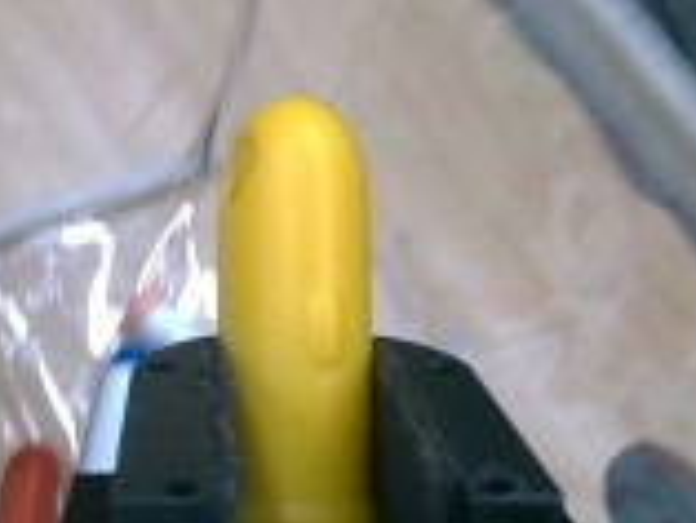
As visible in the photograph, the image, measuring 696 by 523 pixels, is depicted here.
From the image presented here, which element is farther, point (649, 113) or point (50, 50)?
point (50, 50)

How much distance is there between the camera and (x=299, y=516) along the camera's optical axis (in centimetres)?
9.3

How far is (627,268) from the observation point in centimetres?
39.0

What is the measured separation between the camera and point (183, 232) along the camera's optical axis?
331 millimetres

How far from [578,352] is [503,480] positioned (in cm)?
29.4

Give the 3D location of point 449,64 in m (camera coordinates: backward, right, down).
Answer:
(-0.412, 0.040, -0.079)

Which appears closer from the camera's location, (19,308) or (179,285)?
(19,308)

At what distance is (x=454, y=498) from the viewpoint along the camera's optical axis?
76 millimetres

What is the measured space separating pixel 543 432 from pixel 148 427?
0.274m

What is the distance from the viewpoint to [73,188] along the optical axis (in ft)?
1.067

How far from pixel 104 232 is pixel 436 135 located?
0.141 m

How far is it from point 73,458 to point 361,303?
0.659ft

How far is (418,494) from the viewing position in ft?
0.270

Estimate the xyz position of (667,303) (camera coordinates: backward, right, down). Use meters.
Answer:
(-0.387, 0.120, 0.017)

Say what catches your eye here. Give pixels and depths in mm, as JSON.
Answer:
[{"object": "yellow-capped marker", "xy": [294, 339], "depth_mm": 99}]

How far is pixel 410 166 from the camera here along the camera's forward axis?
0.379 meters

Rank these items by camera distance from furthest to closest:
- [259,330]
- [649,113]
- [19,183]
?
[19,183] > [649,113] > [259,330]

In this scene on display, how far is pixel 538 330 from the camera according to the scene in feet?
1.188
